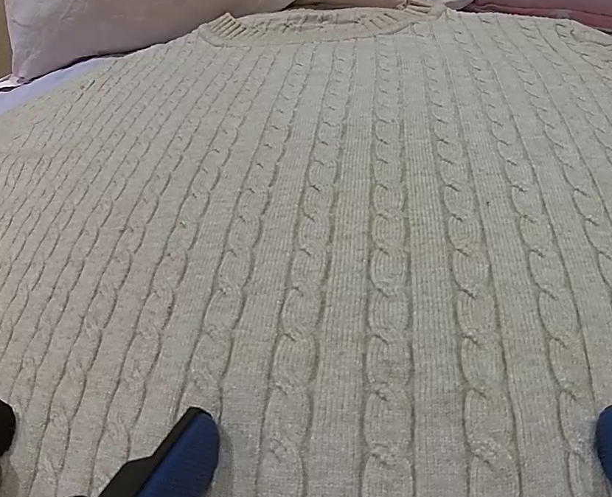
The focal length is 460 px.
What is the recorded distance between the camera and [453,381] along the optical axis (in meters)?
0.103

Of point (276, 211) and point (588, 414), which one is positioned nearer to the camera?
point (588, 414)

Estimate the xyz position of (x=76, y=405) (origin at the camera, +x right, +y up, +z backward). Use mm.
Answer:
(-70, -42, -115)

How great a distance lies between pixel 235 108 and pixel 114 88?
13.4 cm

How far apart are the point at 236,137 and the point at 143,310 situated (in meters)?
0.098

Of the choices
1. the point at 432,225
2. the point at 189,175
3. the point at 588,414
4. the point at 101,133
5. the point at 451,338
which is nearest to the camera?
the point at 588,414

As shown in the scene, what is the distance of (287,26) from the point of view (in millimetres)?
325

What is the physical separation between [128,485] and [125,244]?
10.4 centimetres

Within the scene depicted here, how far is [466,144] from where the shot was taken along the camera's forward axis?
171 mm

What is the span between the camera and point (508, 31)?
10.31 inches

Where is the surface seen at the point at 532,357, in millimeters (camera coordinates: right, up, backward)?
(57, -28, -103)

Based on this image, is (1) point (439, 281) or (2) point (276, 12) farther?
(2) point (276, 12)

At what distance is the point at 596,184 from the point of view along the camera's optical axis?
0.471 feet

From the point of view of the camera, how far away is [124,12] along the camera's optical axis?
0.361 metres

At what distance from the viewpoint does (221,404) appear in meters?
0.110

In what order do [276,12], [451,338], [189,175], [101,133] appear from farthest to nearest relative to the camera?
[276,12], [101,133], [189,175], [451,338]

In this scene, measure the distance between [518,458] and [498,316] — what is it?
4.1 centimetres

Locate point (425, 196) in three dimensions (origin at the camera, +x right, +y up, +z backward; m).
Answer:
(0.041, 0.018, -0.152)

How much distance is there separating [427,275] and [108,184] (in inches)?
5.93

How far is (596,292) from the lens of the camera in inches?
4.38

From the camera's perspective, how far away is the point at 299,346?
11.9cm

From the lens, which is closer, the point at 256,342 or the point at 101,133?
the point at 256,342

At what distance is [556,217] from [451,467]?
9.3 cm
